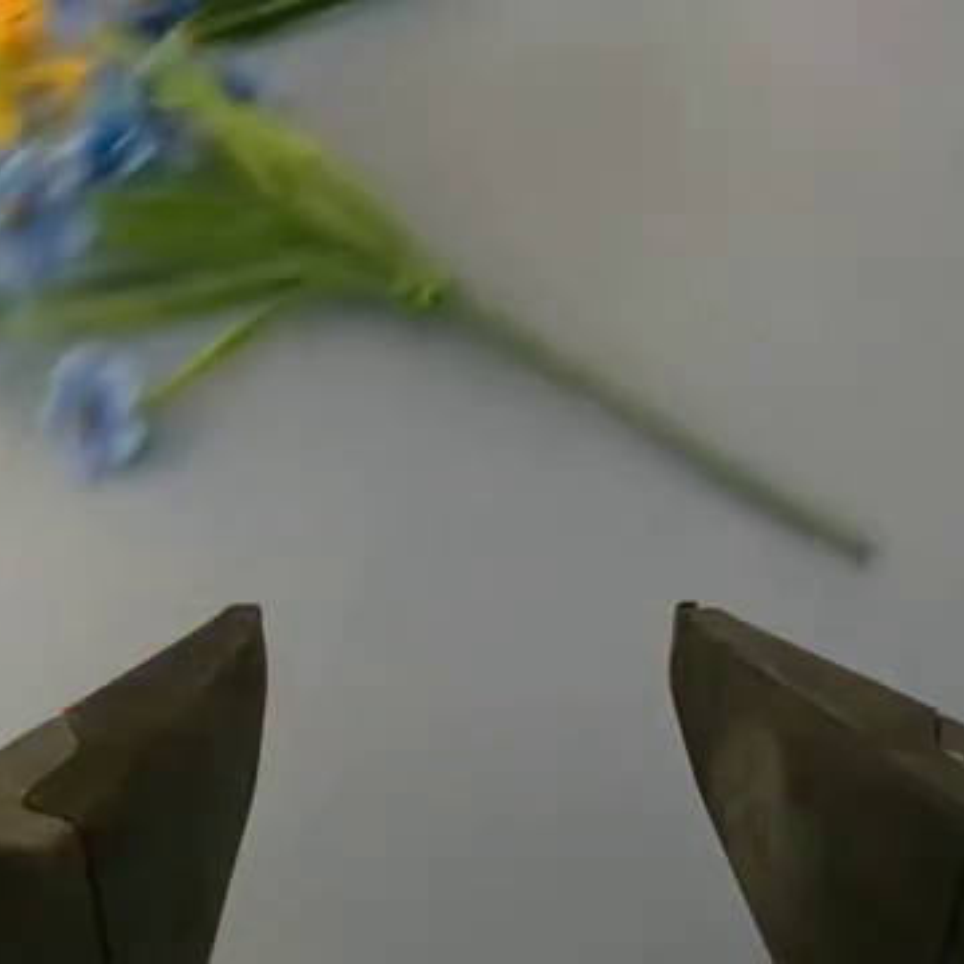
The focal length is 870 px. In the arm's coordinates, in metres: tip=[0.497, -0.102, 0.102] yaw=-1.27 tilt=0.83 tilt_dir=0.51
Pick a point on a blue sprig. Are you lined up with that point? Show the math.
Blue sprig: pixel (199, 242)
Where the gripper would land if lowered straight down: (539, 767)
Gap right in the picture ≈ -0.089 m
Gap up in the picture ≈ 0.154 m
Picture right, in the arm's axes = (cos(yaw), sin(yaw)) = (cos(-1.27), sin(-1.27)) = (0.296, -0.955)
Picture up, in the arm's axes = (-sin(yaw), cos(yaw)) = (0.955, 0.296)
Move = gap right × picture right + gap up × picture up = -0.089 × (0.296, -0.955) + 0.154 × (0.955, 0.296) = (0.121, 0.131) m
Target = tip + move = (0.497, -0.102) + (0.121, 0.131) = (0.618, 0.029) m
Distance to move = √(0.121² + 0.131²) = 0.178 m
Lined up (within 0.02 m)? 0.178 ≥ 0.02, so no
